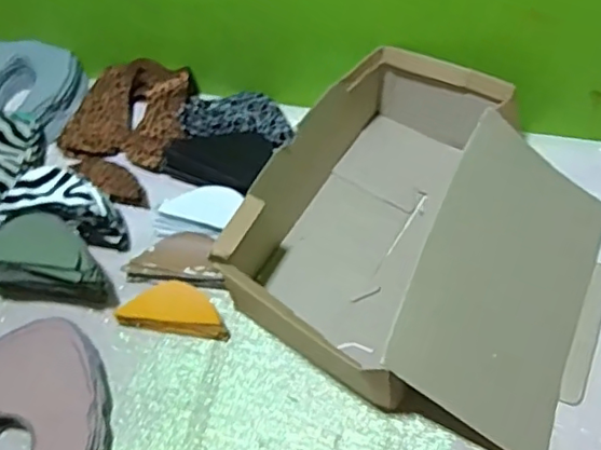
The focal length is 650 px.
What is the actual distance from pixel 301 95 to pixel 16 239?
37.8cm

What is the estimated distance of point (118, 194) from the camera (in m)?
0.76

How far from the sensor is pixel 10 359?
0.62 metres

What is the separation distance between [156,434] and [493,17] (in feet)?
1.73

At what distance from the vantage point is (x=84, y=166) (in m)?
0.79

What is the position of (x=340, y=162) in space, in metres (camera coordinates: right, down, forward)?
(0.047, -0.074, 0.773)

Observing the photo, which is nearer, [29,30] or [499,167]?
[499,167]

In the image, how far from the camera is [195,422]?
24.59 inches

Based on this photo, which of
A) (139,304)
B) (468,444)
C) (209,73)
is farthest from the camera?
(209,73)

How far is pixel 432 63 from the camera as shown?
27.59 inches

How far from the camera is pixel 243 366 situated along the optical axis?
25.68 inches

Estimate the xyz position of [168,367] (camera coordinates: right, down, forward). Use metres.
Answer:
(-0.131, 0.142, 0.655)

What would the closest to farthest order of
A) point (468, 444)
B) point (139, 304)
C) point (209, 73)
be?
point (468, 444), point (139, 304), point (209, 73)

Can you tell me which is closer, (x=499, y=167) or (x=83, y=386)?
(x=83, y=386)

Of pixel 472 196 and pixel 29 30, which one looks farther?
pixel 29 30

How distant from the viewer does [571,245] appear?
2.245ft

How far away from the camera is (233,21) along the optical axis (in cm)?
77.6

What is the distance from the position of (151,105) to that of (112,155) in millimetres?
77

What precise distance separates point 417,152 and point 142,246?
13.19 inches

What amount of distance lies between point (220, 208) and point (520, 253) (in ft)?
1.07

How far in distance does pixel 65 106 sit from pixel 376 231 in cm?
41.8

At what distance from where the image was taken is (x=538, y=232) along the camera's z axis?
0.68 m

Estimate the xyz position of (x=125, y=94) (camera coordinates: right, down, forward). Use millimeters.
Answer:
(-220, -164, 834)
